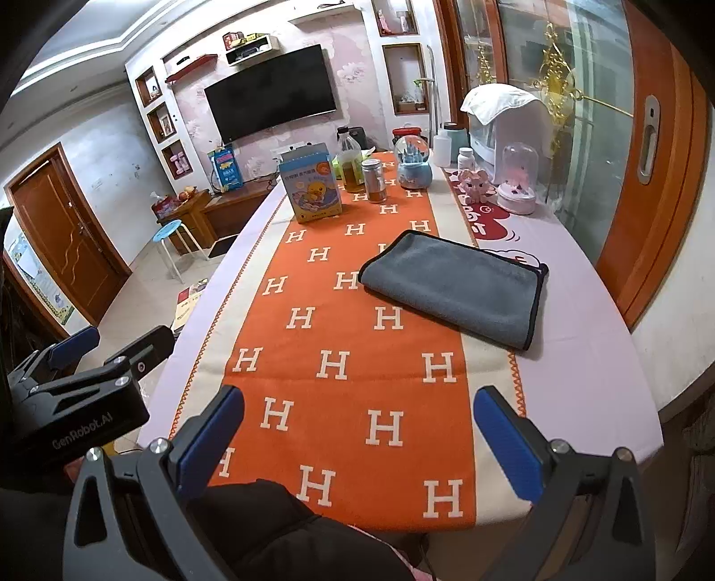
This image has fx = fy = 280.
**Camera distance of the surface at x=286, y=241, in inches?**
25.3

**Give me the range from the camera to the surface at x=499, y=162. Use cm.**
59.4

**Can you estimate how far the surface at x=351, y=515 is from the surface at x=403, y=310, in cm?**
30.7

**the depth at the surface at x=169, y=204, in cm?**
204.9

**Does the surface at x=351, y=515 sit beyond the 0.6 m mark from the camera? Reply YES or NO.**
NO

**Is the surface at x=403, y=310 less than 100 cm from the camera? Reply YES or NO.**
YES

